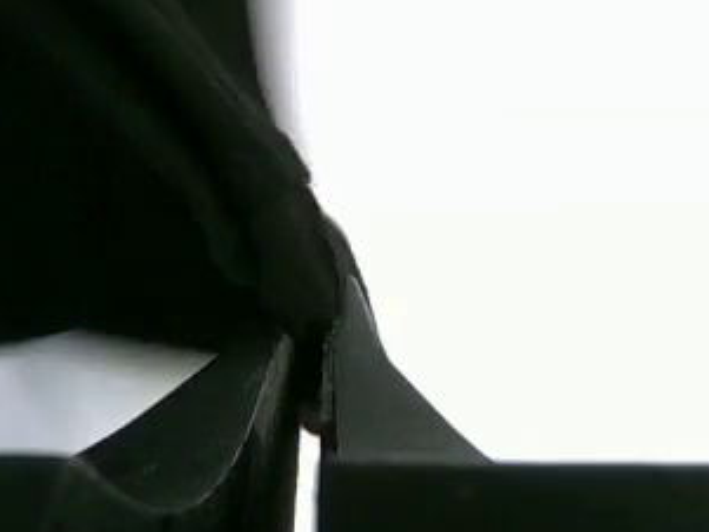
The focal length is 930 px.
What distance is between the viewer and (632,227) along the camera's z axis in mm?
418

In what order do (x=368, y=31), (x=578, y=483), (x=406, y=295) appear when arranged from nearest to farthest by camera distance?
(x=578, y=483), (x=368, y=31), (x=406, y=295)

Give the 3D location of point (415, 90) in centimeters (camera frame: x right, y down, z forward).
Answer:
(2.2, -6.5, 33.6)

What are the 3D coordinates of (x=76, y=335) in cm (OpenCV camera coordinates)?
(-7.9, 1.9, 26.5)

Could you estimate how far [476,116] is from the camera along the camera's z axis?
0.355 meters

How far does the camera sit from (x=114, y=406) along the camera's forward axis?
0.896 feet

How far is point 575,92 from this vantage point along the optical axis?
1.253 feet

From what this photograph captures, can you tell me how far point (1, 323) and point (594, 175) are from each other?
25.4 centimetres

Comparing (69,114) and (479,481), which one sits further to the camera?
(69,114)

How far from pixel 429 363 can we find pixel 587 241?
9.4 cm

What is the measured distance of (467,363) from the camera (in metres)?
0.376

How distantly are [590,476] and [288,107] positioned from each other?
281mm

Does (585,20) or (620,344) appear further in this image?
(620,344)

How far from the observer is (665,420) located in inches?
18.08

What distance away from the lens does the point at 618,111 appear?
0.399m

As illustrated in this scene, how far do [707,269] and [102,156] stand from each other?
32.9 centimetres

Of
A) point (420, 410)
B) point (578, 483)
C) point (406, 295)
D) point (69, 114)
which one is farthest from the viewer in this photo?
point (406, 295)

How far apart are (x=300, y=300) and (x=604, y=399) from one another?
12.81 inches

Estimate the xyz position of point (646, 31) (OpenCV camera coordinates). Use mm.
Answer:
(129, -104, 400)

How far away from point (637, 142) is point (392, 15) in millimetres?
146

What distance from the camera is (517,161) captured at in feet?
1.216

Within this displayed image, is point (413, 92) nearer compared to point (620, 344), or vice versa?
point (413, 92)

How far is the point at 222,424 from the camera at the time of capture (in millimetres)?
88
